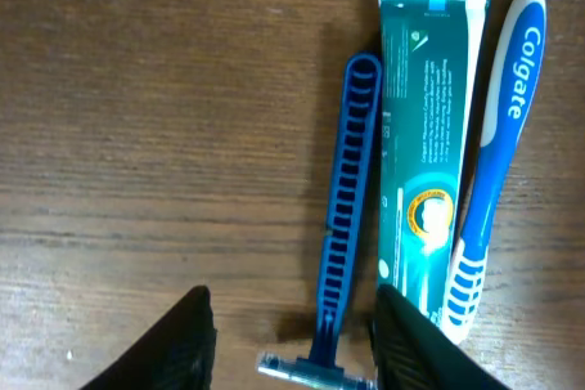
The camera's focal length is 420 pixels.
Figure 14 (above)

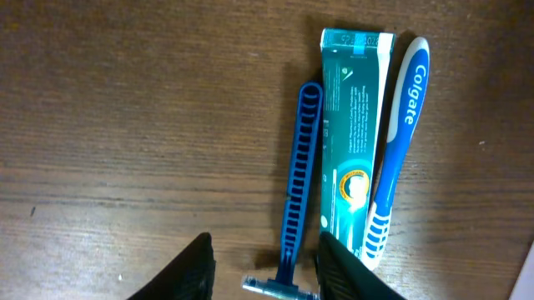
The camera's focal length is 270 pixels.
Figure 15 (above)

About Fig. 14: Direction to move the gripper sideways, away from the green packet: left.
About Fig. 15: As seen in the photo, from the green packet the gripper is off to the left.
